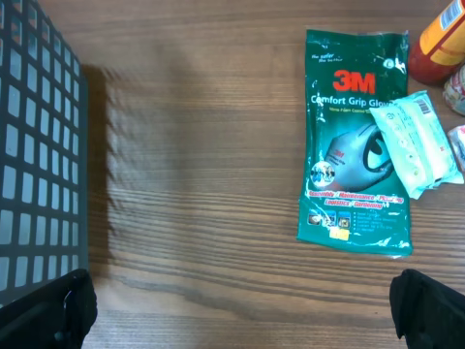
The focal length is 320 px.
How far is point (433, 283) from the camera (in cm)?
8.1
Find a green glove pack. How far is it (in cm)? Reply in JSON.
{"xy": [354, 145], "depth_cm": 39.6}
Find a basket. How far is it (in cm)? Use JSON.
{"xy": [5, 145], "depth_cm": 25.4}
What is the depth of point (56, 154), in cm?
33.7
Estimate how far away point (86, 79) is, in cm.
46.7
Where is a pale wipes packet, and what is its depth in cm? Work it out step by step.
Position in the image: (418, 141)
Opposite edges: (398, 99), (434, 187)
Size in pixels = sqrt((434 - 398)^2 + (187 - 99)^2) = 95 px
True size: about 11.5 cm
Distance = focal length * true size / size in pixels = 320 * 11.5 / 95 = 38.7 cm
